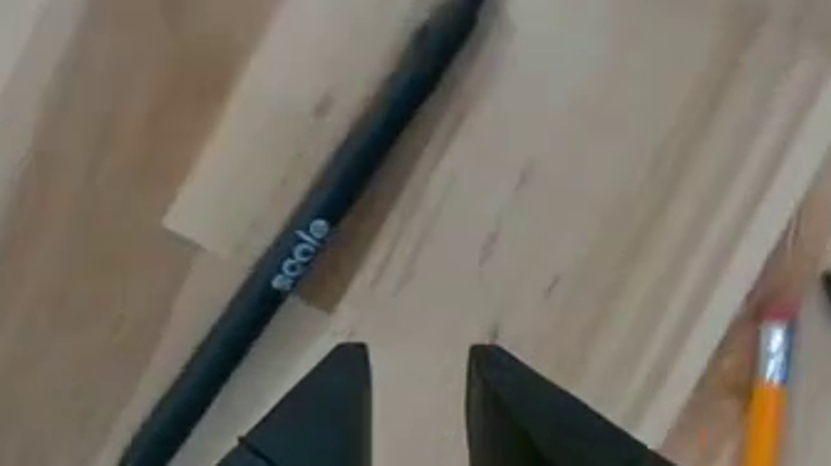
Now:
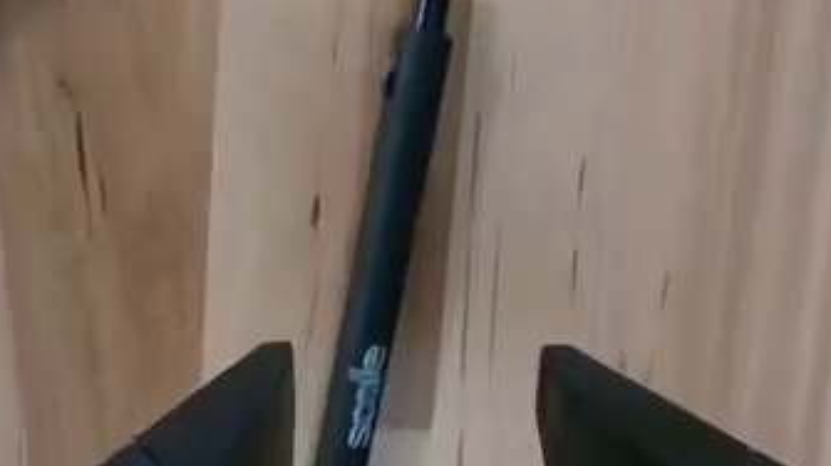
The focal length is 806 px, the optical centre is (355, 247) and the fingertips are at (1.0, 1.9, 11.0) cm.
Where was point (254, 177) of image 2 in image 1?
[289, 61]
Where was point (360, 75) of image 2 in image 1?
[399, 25]
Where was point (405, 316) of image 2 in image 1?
[354, 216]
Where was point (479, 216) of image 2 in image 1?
[438, 171]
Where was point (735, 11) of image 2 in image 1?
[677, 113]
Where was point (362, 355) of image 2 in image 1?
[309, 223]
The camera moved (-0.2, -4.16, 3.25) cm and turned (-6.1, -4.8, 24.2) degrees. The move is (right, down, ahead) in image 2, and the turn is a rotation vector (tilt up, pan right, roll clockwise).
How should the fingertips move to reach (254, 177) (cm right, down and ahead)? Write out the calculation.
In image 1: (289, 61)
Lens distortion: small
With the camera's turn undone = (289, 61) rotated by (6.1, 4.8, -24.2) degrees = (264, 3)
Parallax in y = 3 - 177 = -174 px
Pixels from centre = 3 - 247 = -244 px
Depth = (focal length * move down - pixels from centre * move ahead) / parallax = (806 * (-4.16) - (-244) * 3.25) / (-174) = (-3352.96 - (-793)) / (-174) = -2559.96 / (-174) = 14.7 cm
Right of the camera = (x - centre x) * depth / focal length = (254 - 355) * 14.7 / 806 = -1.8 cm
Down from the camera = (y - centre y) * depth / focal length = (177 - 247) * 14.7 / 806 = -1.3 cm
Offset = (right, down, depth) - fingertips = (-1.8, -1.3, 14.7) - (1.0, 1.9, 11.0) = (-2.8, -3.2, 3.7) cm
Between the fingers? no
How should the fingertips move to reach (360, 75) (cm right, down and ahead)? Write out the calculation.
In image 1: (399, 25)
Lens distortion: small
With the camera's turn undone = (399, 25) rotated by (6.1, 4.8, -24.2) degrees = (351, -82)
Parallax in y = -82 - 75 = -157 px
Pixels from centre = -82 - 247 = -329 px
Depth = (focal length * move down - pixels from centre * move ahead) / parallax = (806 * (-4.16) - (-329) * 3.25) / (-157) = (-3352.96 - (-1069.25)) / (-157) = -2283.71 / (-157) = 14.5 cm
Right of the camera = (x - centre x) * depth / focal length = (360 - 355) * 14.5 / 806 = 0.1 cm
Down from the camera = (y - centre y) * depth / focal length = (75 - 247) * 14.5 / 806 = -3.1 cm
Offset = (right, down, depth) - fingertips = (0.1, -3.1, 14.5) - (1.0, 1.9, 11.0) = (-0.9, -5.0, 3.5) cm
Between the fingers? no
